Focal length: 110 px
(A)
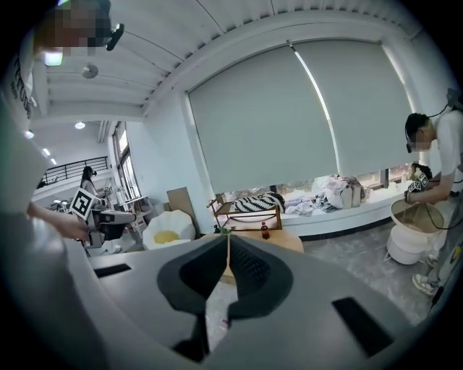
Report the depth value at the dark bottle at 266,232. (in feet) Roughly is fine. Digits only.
3
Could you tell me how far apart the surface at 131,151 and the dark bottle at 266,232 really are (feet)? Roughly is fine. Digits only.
12
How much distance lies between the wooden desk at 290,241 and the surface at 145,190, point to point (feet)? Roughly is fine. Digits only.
11
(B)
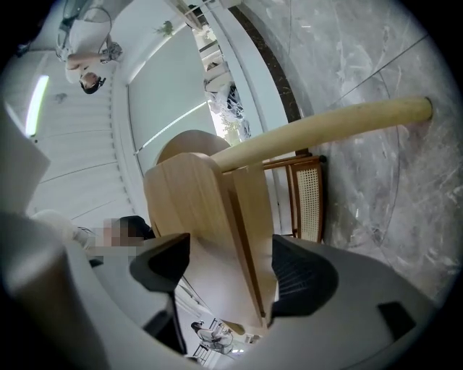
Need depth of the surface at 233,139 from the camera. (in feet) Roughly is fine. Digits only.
4
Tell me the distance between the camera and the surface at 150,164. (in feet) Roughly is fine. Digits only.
5
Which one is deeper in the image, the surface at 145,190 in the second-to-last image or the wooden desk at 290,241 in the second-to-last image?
surface at 145,190 in the second-to-last image
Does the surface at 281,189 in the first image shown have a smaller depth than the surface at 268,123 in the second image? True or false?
False
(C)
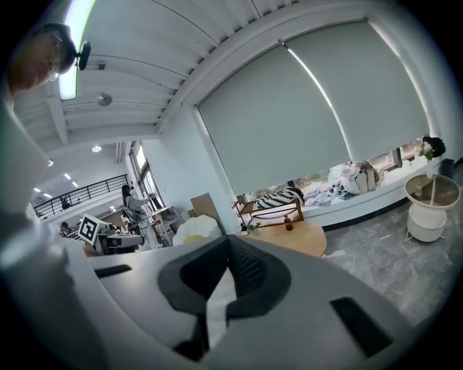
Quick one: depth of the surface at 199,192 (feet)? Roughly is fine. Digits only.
7
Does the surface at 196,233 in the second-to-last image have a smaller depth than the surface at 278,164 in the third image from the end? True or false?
True
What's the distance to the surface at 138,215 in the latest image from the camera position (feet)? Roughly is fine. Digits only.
5
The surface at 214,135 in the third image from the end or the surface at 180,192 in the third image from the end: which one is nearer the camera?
surface at 214,135 in the third image from the end
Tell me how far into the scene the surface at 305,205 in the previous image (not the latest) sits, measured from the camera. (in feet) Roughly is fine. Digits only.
2
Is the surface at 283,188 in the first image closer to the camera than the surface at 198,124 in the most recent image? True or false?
True
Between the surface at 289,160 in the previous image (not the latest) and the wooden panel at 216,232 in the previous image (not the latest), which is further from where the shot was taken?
surface at 289,160 in the previous image (not the latest)
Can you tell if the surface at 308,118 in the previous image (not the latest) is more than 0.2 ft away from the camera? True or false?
True
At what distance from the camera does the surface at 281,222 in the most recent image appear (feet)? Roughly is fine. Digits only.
4
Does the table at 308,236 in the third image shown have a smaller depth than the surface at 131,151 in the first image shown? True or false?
True
